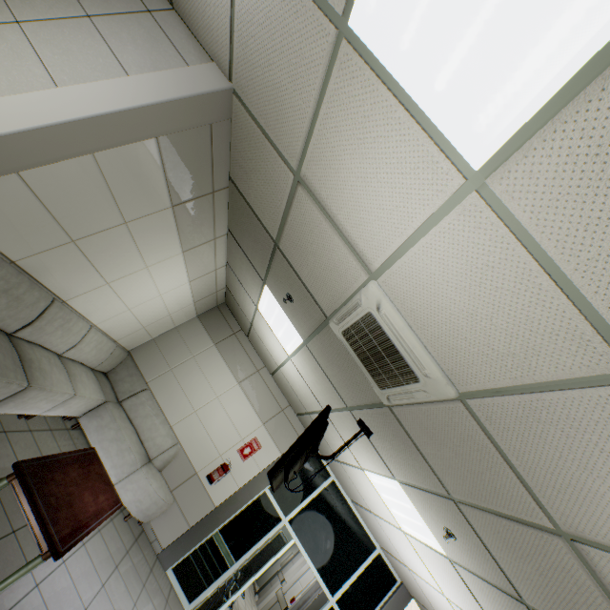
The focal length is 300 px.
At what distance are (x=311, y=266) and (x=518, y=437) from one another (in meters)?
1.99

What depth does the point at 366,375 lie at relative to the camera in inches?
115

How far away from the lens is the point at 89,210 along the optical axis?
2.78m

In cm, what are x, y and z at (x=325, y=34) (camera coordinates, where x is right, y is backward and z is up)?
(11, -159, 141)

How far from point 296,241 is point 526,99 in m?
2.02

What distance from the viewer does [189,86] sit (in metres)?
2.41

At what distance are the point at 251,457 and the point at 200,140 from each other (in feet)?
18.5

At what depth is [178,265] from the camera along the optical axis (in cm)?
451

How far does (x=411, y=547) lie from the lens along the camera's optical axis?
14.8 ft

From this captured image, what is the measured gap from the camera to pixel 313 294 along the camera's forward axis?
10.4 feet

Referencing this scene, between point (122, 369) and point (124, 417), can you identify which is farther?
point (122, 369)

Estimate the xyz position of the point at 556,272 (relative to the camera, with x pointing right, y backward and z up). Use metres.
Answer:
(1.03, -1.26, 0.14)

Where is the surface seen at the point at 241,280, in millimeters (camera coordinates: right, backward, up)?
(-1055, -5078, 405)

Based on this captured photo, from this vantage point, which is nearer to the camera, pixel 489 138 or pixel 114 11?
pixel 489 138

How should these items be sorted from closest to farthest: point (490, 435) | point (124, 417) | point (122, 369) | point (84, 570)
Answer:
point (490, 435) → point (84, 570) → point (124, 417) → point (122, 369)

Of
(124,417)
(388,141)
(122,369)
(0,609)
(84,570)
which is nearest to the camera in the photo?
(388,141)

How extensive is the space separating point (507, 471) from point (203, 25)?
4016 millimetres

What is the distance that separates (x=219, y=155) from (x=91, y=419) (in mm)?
4602

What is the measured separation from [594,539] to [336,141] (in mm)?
2752

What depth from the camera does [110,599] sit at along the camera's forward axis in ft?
11.3

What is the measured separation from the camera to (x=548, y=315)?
1.35 meters

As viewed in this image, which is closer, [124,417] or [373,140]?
[373,140]

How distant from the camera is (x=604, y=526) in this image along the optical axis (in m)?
1.63
